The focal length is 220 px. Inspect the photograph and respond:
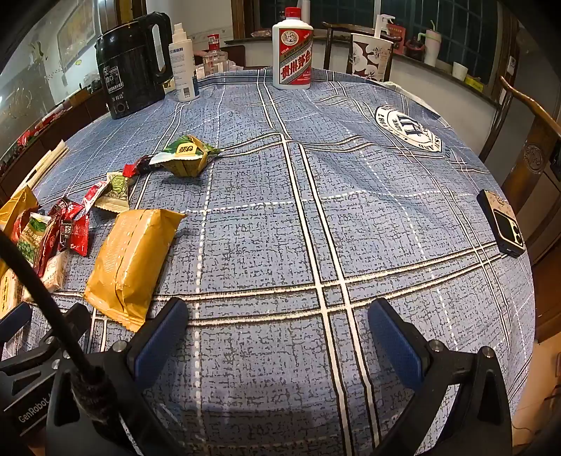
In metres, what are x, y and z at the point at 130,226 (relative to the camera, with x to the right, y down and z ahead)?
(-0.092, -0.007, 0.112)

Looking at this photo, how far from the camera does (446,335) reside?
0.10 metres

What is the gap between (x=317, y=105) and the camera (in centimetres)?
29.6

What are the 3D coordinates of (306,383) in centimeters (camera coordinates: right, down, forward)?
(1.4, 7.3, 8.9)

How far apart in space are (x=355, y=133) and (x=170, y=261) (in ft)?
0.74

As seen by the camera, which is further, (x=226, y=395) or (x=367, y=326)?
(x=367, y=326)

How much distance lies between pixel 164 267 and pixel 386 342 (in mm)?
137

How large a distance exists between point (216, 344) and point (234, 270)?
0.149 feet

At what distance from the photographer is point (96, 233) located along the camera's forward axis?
0.476 ft

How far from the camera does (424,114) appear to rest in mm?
360

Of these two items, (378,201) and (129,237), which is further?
(378,201)

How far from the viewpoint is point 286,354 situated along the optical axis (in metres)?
0.10

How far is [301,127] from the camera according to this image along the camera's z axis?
9.49 inches

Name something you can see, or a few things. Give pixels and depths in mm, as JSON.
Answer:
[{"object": "gold packet", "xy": [129, 259], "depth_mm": 101}, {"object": "blue checked bench", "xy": [315, 210], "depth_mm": 157}]

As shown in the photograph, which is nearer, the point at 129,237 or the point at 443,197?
the point at 129,237

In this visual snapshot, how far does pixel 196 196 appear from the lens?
0.17m

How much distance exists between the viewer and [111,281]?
0.310 ft

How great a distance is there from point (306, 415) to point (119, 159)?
13.02 inches
